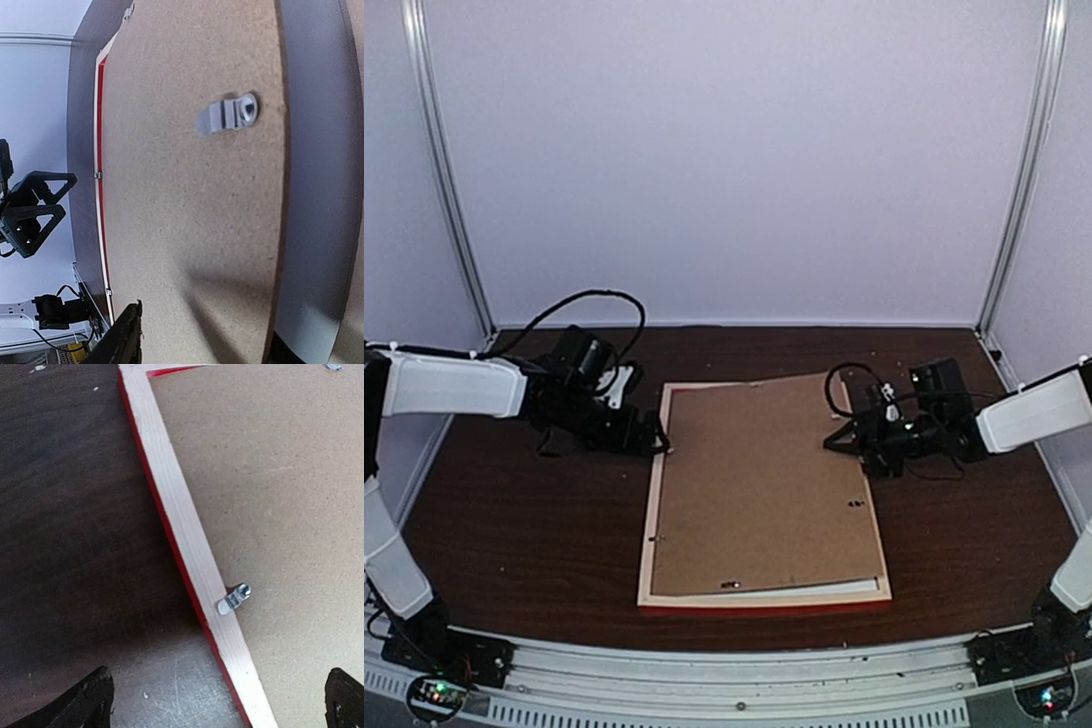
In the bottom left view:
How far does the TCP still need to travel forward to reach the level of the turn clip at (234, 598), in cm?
5.2

